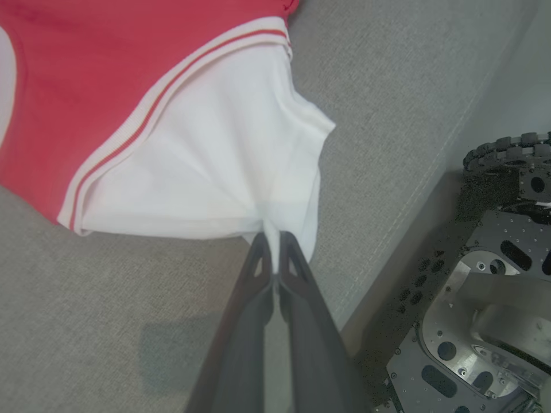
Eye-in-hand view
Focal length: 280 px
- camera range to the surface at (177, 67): 15 centimeters
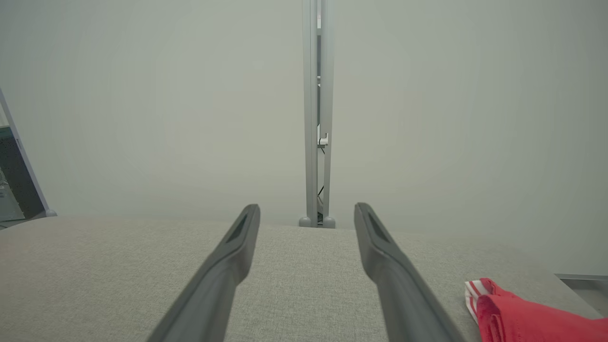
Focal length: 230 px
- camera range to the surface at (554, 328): 19 centimeters
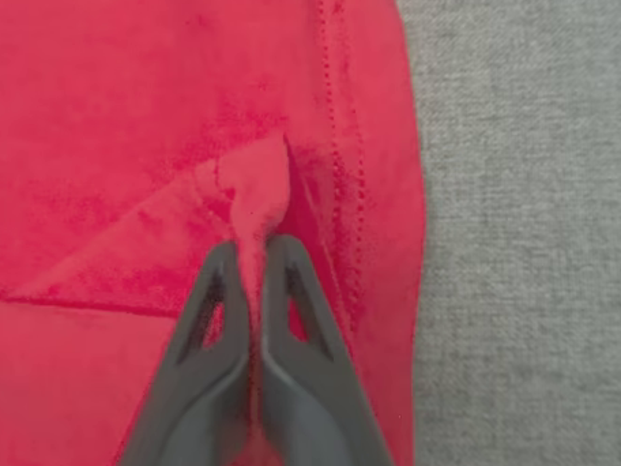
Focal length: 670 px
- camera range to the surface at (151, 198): 13 centimeters
